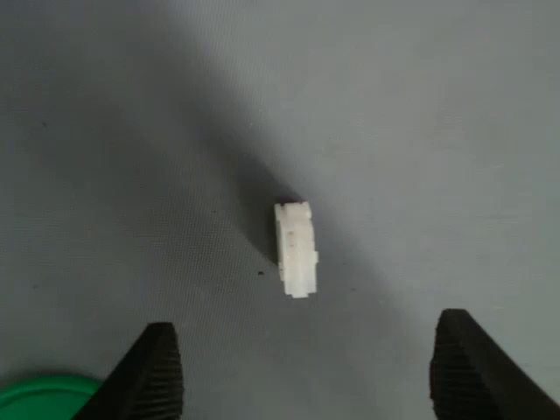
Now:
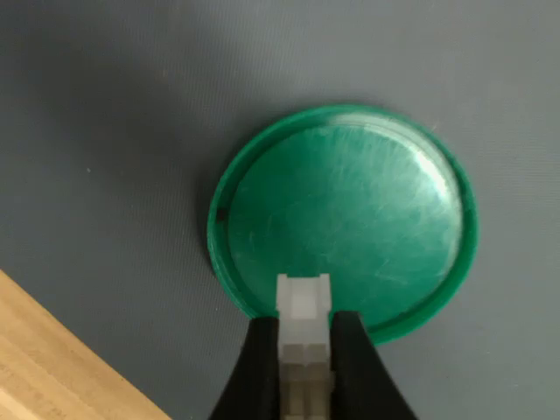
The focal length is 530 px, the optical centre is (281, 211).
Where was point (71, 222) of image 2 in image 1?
out of view
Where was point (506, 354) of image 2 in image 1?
out of view
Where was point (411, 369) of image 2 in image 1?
out of view
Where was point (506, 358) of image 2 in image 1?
out of view
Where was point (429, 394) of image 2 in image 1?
out of view
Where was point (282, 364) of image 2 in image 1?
on the gripper
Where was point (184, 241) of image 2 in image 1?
out of view
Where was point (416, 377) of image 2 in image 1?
out of view
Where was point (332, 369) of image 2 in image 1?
on the gripper
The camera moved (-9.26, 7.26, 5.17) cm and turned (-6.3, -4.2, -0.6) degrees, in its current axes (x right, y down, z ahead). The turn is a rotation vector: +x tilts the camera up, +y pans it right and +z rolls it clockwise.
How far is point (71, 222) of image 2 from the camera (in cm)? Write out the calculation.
Match in image 1: out of view, so can't triangulate
Estimated depth ≈ 16.8 cm
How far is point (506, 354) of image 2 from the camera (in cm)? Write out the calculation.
Match in image 1: out of view, so can't triangulate
Estimated depth ≈ 19.1 cm
